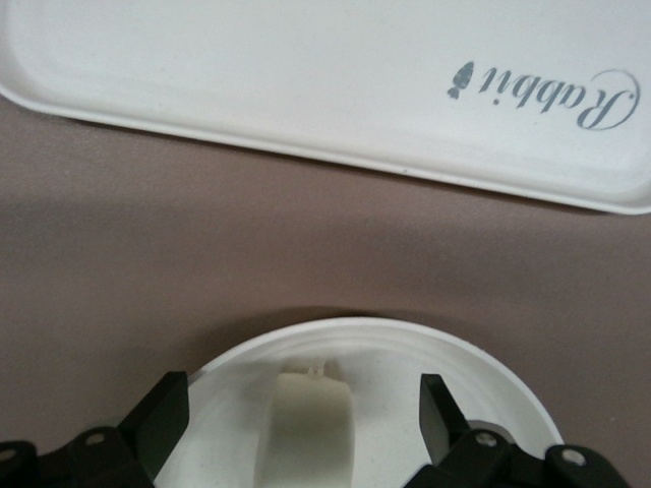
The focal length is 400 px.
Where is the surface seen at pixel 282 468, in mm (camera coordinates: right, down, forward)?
(-16, 78, 138)

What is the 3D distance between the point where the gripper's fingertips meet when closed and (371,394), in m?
0.031

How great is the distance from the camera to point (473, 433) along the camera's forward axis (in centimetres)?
10.7

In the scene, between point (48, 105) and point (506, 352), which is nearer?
point (48, 105)

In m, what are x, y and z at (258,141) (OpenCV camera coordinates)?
(-0.028, -0.043, 0.160)

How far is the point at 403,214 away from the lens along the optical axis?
17.3 cm

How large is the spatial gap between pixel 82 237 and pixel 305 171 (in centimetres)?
9.8

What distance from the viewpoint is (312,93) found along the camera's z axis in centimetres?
16.1

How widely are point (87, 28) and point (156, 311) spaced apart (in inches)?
4.56

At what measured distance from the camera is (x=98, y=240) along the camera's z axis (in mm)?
165

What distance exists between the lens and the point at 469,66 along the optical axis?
6.42 inches

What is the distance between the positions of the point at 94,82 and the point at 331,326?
0.135 meters

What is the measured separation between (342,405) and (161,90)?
143 mm

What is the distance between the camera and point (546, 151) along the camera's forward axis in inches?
6.69

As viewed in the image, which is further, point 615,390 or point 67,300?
point 615,390

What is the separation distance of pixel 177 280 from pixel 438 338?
112mm

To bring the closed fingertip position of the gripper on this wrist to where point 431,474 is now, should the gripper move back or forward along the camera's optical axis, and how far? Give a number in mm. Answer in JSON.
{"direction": "back", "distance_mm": 79}

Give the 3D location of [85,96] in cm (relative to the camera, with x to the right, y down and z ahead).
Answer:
(-9.6, -6.0, 15.4)

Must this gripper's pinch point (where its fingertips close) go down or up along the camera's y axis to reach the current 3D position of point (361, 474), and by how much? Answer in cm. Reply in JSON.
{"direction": "down", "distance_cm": 4.0}

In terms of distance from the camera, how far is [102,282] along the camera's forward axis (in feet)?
0.547

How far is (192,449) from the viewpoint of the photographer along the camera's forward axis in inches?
6.54

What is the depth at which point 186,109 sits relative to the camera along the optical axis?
15.8cm

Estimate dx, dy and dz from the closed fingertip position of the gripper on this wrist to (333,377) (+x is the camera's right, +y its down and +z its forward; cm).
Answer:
(1.2, -0.7, 0.5)

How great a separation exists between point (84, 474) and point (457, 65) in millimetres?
184
